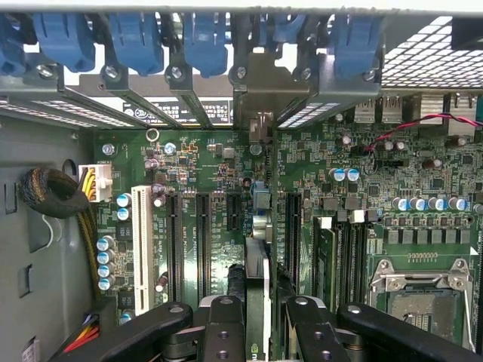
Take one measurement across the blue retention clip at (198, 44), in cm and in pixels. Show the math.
Physical size ~ 1.1 cm
Edges: (183, 45), (224, 44)
Size in the image = sqrt((224 - 183)**2 + (45 - 44)**2) = 41 px
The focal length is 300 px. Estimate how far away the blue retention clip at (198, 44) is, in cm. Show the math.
Depth = focal length * physical size / size in the image = 300 * 1.1 / 41 = 8.0 cm
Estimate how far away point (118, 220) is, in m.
0.203
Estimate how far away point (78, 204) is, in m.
0.158
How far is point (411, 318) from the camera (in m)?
0.214
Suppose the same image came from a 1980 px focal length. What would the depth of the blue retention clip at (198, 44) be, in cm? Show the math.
Depth = focal length * physical size / size in the image = 1980 * 1.1 / 41 = 53.1 cm
